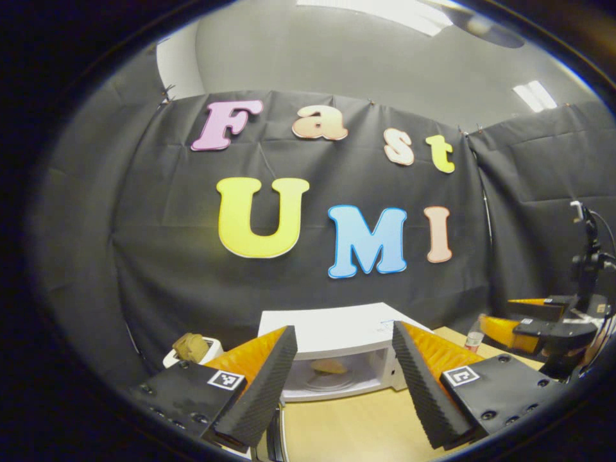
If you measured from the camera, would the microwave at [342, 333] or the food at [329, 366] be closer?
the microwave
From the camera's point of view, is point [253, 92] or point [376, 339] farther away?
point [253, 92]
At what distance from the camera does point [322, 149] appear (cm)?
83.3 cm
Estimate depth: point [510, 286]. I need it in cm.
62.7 cm
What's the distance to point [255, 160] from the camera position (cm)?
77.7 cm
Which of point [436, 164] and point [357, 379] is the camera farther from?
point [436, 164]
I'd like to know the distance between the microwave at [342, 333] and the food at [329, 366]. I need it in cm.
22.1 cm
